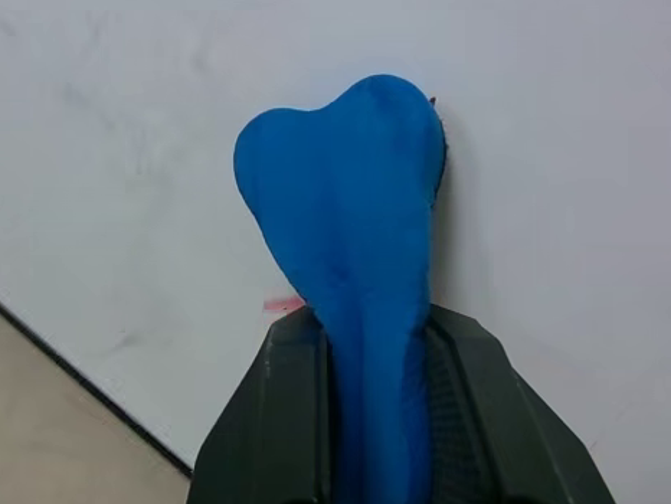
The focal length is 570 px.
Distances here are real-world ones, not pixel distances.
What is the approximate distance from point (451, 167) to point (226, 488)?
70 millimetres

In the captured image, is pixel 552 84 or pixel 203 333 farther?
pixel 203 333

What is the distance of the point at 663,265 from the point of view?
0.096m

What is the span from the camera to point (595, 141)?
0.318ft

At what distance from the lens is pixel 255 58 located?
11.8 centimetres

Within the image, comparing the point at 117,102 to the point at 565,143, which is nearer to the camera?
the point at 565,143

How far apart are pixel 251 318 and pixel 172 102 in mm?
52

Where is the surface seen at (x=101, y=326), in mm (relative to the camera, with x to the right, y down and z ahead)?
(-65, 21, 154)

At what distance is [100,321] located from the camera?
154mm

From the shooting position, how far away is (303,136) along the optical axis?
9.6 cm

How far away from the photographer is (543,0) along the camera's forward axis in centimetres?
9.6

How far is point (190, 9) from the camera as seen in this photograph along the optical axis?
0.121m

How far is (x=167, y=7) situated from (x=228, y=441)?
98 mm

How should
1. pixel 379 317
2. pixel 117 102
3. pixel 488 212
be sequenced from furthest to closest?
pixel 117 102, pixel 488 212, pixel 379 317

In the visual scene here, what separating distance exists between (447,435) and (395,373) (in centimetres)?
1.1

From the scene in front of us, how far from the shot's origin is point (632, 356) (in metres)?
0.100

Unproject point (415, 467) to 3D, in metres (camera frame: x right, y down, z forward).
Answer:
(0.011, 0.030, 0.078)

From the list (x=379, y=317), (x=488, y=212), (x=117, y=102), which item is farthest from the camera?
(x=117, y=102)

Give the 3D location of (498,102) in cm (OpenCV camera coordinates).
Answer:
(2.9, -2.6, 10.2)

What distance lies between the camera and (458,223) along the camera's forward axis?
107 millimetres

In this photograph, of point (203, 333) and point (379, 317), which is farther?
point (203, 333)

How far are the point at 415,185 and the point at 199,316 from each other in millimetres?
68

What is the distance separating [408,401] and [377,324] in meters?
0.011
